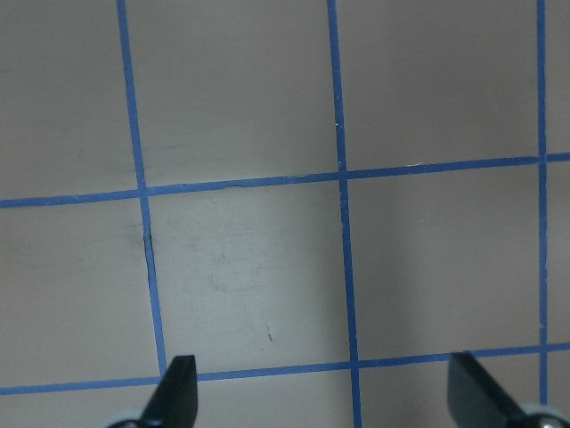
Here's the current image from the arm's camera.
Camera distance of the spot at (357, 336) in centimetres? Leave out the unit. -> 51.8
How far back from the lens is the spot at (147, 234) in centimetres? Leave out the unit. -> 50.1
How far is the spot at (507, 165) located from the spot at (431, 120) in centimetres? Leave out the unit. -> 10.7
What's the camera depth reading for the spot at (230, 259) in centimetres? Leave out the unit. -> 50.6
Looking at this photo, what's the depth of the spot at (471, 35) in centimetres? Leave out the unit. -> 47.9
How much distance separates the camera from the spot at (507, 165) in centimetres? Leave out the unit. -> 49.5
